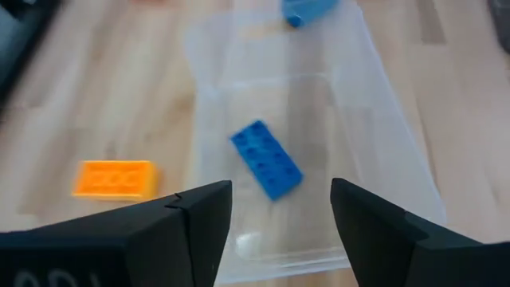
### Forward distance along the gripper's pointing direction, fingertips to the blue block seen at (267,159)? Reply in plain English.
The gripper's remaining advance to be level with the blue block seen at (267,159) is 96 millimeters.

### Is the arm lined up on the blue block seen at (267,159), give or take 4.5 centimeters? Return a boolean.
True

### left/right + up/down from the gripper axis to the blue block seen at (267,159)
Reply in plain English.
The alignment correction needed for the blue block seen at (267,159) in the end effector's frame is 3 millimeters to the left and 27 millimeters down.

